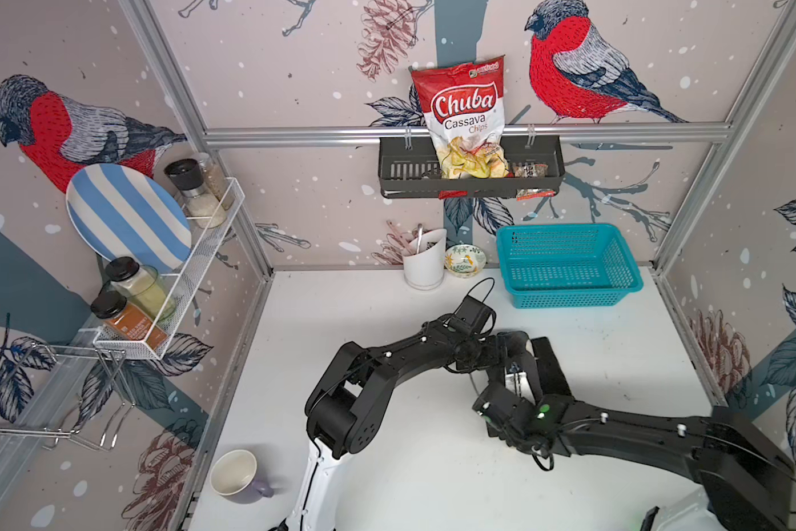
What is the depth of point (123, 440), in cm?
63.8
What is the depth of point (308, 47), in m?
0.841
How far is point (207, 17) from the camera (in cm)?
78.8
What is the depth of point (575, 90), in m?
0.919
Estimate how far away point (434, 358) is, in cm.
69.2
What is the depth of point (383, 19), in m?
0.807
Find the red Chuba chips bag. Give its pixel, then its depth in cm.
(462, 100), 80.7 cm
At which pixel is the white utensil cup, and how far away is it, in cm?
(425, 270), 113.0 cm
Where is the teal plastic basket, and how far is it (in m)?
(542, 265), 1.237 m
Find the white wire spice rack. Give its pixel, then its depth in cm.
(144, 323), 64.4 cm
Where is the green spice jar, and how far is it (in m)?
(141, 285), 0.658 m
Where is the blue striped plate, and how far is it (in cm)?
(115, 211), 71.1 cm
